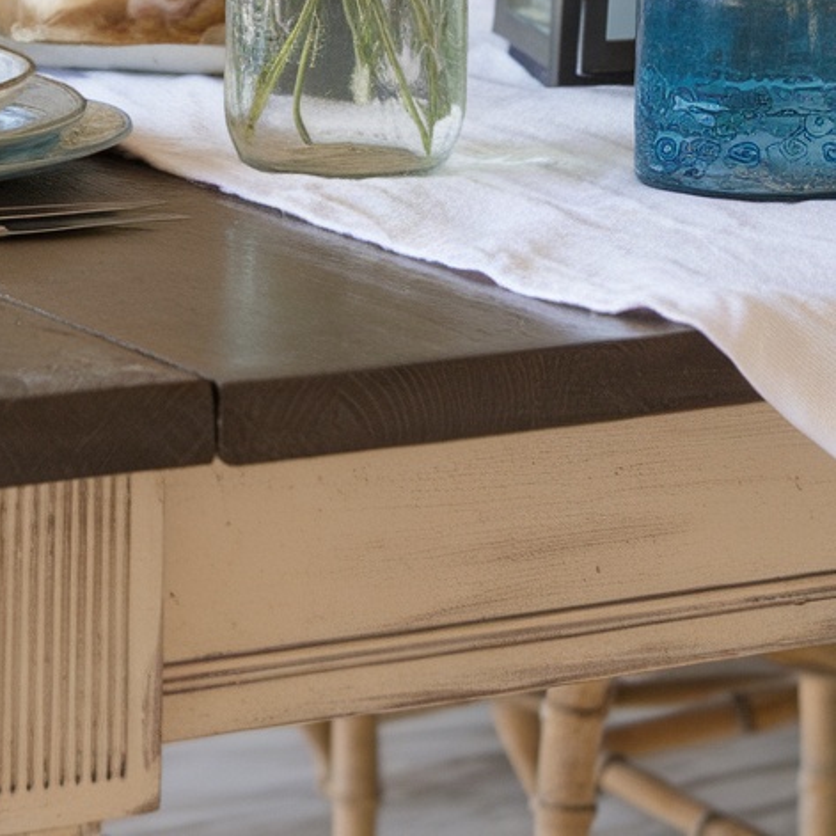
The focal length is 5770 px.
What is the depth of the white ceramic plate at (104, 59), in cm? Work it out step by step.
Endpoints: (22, 52), (225, 57)
Real size ~ 10.9 cm
Size in the image = sqrt((225 - 22)**2 + (57 - 52)**2) = 203 px
Distance from the camera = focal length * real size / size in the image = 5770 * 10.9 / 203 = 309.8 cm
